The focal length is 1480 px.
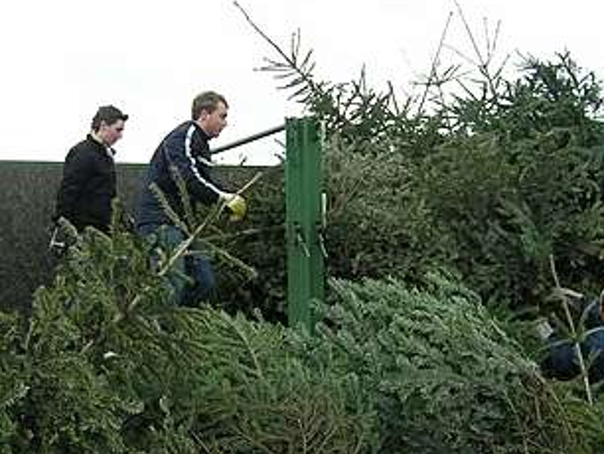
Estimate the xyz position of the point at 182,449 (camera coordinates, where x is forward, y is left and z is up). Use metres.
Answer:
(4.02, 0.33, -0.61)

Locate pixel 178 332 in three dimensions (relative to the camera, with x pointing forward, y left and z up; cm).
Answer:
(420, 35, -30)

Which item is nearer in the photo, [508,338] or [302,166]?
[508,338]

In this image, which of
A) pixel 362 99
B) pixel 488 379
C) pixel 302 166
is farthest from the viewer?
pixel 362 99

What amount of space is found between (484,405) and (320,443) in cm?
59

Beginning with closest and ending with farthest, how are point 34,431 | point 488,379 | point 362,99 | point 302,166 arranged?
point 34,431 → point 488,379 → point 302,166 → point 362,99

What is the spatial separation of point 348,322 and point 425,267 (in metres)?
1.95

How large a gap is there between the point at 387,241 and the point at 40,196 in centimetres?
199

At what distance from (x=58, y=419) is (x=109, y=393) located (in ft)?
0.63

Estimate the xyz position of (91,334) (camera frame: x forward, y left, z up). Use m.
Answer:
(4.05, 0.58, -0.30)

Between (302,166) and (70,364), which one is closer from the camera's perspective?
(70,364)

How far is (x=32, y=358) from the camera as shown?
12.5ft

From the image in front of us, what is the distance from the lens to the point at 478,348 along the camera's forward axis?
481 centimetres

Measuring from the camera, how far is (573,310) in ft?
24.0

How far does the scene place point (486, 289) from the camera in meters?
7.19

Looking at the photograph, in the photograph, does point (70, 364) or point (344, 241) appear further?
point (344, 241)

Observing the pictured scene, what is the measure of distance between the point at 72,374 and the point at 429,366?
54.5 inches

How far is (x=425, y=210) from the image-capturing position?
7.39 m

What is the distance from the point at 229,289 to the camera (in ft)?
24.9

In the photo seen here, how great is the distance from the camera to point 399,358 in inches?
187

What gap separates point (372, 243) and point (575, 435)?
267cm

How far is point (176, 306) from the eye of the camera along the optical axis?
13.7 feet

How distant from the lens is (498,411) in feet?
15.5
